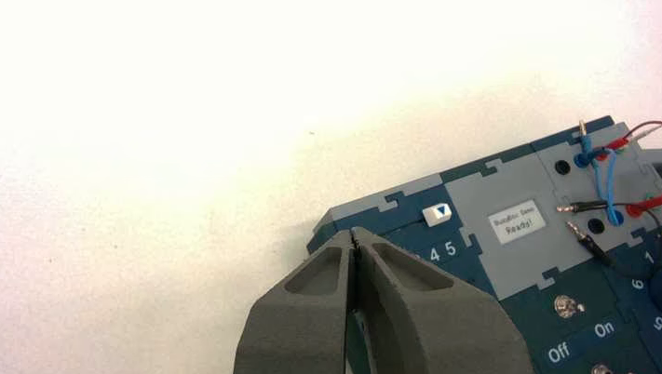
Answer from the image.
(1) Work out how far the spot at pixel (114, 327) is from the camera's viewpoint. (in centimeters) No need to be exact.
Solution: 33
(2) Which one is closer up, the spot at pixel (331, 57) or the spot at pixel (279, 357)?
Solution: spot at pixel (279, 357)
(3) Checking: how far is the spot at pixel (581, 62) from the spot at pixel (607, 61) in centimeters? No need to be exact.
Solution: 4
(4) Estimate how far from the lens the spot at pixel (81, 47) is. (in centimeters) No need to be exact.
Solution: 40
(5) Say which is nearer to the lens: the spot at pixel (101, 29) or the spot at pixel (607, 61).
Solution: spot at pixel (101, 29)
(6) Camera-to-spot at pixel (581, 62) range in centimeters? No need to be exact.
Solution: 53
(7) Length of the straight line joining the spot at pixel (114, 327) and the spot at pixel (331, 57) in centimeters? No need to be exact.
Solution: 34
